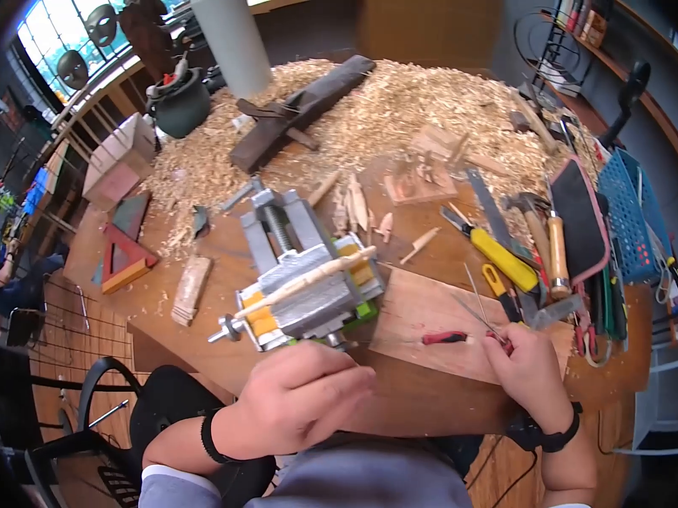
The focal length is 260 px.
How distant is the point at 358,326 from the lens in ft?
1.127

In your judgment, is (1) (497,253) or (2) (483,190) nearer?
(1) (497,253)

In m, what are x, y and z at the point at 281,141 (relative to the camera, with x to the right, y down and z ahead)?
(-0.108, -0.211, 0.452)

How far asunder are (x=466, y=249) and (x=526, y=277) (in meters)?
0.107

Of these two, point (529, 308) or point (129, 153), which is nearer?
point (529, 308)

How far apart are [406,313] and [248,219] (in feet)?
0.752

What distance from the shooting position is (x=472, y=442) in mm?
389

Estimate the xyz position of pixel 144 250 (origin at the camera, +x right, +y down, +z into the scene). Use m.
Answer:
(-0.388, -0.007, 0.415)

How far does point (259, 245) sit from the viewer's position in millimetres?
287

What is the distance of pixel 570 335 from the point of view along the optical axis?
27.4 cm

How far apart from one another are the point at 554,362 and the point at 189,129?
787mm

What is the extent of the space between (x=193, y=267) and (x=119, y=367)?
0.596 meters

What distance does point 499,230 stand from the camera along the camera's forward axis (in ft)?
1.183

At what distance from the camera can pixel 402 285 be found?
0.338 metres

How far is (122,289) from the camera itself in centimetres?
39.8

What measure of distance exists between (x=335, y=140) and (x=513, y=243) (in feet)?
1.179

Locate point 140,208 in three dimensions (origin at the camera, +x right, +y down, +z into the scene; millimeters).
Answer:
(-453, -103, 461)

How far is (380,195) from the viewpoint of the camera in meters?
0.406

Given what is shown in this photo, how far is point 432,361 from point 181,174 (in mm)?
603

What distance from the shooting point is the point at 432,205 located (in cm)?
39.4

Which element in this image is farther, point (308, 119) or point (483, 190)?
point (308, 119)
